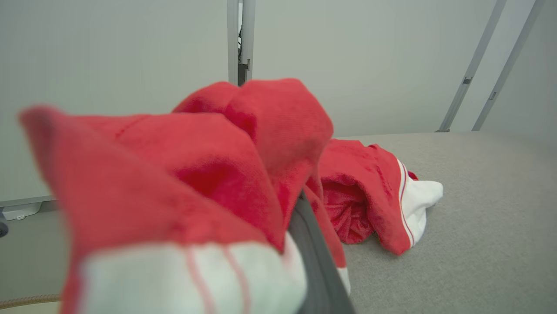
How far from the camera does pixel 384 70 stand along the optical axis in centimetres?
84.5

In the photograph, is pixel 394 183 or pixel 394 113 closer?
pixel 394 183

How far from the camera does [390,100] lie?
93.9 centimetres

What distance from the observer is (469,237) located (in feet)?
0.94

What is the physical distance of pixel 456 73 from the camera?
0.98 meters

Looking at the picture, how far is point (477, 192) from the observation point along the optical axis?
0.38 metres

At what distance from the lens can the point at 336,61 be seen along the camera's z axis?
0.76 meters

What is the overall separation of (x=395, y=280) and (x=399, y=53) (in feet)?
2.90

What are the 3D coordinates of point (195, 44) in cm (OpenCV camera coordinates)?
(-23.3, -31.7, 60.1)

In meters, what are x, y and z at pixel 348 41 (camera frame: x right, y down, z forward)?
(0.252, -0.402, 0.738)

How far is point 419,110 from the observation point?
103.3 cm

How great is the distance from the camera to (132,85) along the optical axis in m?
0.60

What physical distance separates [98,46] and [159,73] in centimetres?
15.1

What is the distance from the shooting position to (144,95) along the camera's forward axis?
0.62 m

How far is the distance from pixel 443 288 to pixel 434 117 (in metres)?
1.14

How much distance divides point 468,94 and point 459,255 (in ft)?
3.87

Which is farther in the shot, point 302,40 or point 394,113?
point 394,113

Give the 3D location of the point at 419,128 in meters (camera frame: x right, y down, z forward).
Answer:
(0.741, -0.140, 1.092)

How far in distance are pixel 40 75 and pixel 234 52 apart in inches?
20.09

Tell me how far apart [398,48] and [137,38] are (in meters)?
0.89

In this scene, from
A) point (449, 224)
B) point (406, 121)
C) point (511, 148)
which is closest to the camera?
point (449, 224)

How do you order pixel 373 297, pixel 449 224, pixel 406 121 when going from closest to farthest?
pixel 373 297, pixel 449 224, pixel 406 121

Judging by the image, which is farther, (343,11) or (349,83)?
(349,83)
